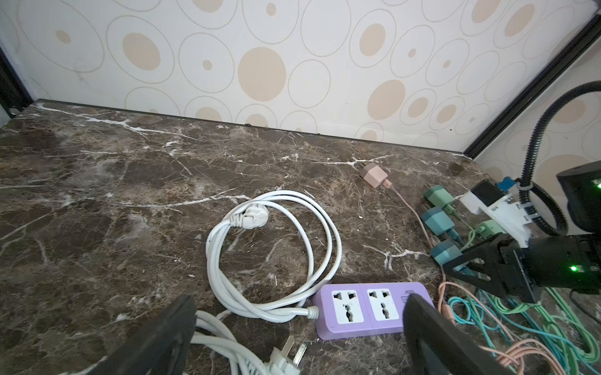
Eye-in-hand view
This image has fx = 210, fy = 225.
**What's the difference between how far the spot at pixel (x=436, y=229) is and how far the spot at pixel (x=106, y=219) is from the camera (mm)?**
135

**What's the difference between how far the spot at pixel (x=270, y=108) is and how far the spot at pixel (x=257, y=15) is from the camera (mm)?**
128

**What's the difference between how far the spot at pixel (x=188, y=116) is and how far the spot at pixel (x=463, y=336) is from the camera (mm)?**
412

**How far from the camera would you say the spot at pixel (x=441, y=142) is (mm)?**
712

**What's the distance between the spot at pixel (x=188, y=116) and the spot at pixel (x=441, y=142) (mm)?**
773

**In three-dimensional space, how far apart are the spot at pixel (x=436, y=229) and the spot at pixel (x=270, y=108) (mm)?**
436

